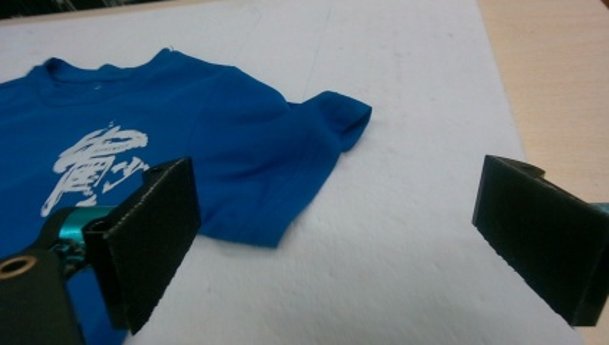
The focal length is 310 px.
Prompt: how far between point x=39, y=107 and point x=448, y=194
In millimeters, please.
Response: 326 millimeters

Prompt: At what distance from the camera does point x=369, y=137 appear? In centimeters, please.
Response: 17.8 centimeters

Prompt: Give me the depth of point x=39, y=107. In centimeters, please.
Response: 26.6 centimeters

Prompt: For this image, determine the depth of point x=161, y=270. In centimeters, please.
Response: 7.7 centimeters

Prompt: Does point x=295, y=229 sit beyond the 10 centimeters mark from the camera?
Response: Yes

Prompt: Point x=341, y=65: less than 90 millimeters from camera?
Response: No

